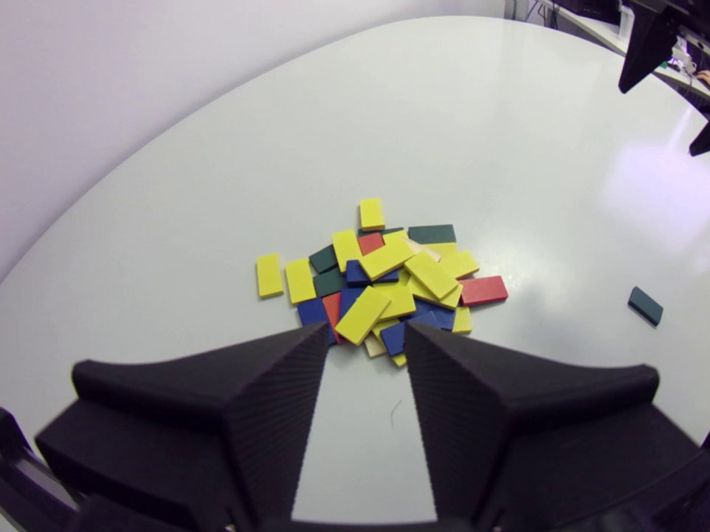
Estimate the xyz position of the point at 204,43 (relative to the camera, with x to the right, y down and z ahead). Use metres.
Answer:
(-0.273, -0.390, 0.457)

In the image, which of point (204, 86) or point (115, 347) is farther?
point (204, 86)

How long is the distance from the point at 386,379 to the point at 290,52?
0.66 metres

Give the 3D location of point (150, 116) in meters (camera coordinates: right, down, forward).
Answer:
(-0.361, -0.254, 0.465)

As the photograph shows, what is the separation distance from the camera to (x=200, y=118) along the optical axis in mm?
490

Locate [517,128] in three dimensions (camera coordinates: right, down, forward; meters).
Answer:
(0.219, -0.182, 0.387)

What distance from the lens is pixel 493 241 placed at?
29.2cm

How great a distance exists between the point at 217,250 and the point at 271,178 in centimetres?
11.0

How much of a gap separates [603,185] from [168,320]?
0.50 meters

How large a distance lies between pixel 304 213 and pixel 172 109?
1.277 ft

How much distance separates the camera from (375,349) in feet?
0.81

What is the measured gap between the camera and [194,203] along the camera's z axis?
366 millimetres

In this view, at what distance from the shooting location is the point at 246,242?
323 millimetres

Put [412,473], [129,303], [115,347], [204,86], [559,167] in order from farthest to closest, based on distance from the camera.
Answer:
[204,86] → [559,167] → [129,303] → [115,347] → [412,473]

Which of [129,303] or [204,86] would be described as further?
[204,86]

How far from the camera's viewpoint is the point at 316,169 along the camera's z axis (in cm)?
37.2

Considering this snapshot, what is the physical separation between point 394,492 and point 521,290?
0.19 m

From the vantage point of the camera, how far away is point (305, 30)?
579 mm

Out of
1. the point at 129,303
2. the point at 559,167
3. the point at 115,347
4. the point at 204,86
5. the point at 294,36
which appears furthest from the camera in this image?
the point at 294,36

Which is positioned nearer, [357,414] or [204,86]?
[357,414]

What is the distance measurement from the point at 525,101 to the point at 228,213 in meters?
0.46

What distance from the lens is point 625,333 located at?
0.730 ft

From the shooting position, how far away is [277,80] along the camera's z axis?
530 mm
